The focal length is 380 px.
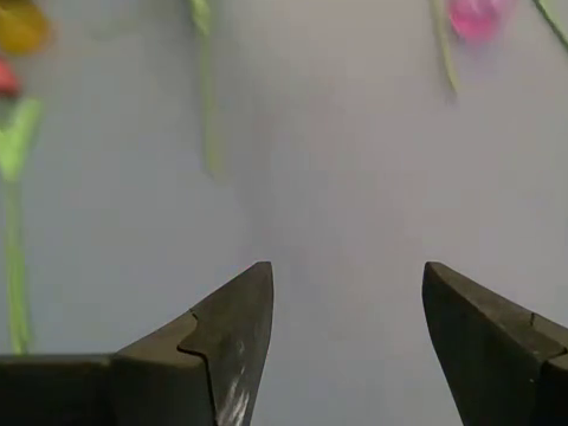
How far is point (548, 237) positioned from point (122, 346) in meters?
0.33

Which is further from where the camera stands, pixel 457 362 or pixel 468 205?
pixel 468 205

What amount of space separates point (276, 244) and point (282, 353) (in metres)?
0.08

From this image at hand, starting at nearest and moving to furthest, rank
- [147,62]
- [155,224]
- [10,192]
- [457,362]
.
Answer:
[457,362], [155,224], [10,192], [147,62]

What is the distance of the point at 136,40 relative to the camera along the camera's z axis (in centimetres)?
45.1

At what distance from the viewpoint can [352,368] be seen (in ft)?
0.83

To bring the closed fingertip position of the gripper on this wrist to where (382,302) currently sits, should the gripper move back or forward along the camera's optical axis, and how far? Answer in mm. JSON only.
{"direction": "forward", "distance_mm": 160}

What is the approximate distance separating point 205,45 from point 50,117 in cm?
18.1

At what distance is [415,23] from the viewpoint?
0.39 m

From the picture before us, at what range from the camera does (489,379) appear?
6.9 centimetres

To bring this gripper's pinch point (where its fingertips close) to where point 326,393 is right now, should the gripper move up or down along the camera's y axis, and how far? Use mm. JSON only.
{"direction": "down", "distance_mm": 100}

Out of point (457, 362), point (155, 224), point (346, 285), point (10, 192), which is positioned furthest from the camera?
point (10, 192)

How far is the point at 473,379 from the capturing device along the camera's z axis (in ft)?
0.24

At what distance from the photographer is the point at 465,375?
78 millimetres

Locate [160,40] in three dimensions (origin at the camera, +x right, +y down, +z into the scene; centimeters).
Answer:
(-13.9, -19.5, 44.3)

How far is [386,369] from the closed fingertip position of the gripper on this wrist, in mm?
171

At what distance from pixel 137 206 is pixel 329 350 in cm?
20.9

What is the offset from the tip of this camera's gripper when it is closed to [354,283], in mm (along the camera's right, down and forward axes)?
(33, 33, 171)

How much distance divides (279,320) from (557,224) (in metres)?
0.22

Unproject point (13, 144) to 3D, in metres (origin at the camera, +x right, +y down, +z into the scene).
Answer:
(-0.272, -0.069, 0.404)

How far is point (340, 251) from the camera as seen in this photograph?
0.29m

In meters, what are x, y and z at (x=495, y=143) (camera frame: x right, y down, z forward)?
(0.178, -0.058, 0.306)

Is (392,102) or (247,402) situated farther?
(392,102)

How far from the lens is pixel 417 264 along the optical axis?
0.28 m

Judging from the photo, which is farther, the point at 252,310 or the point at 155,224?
the point at 155,224

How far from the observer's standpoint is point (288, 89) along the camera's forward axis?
1.234 feet

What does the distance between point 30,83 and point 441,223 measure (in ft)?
1.53
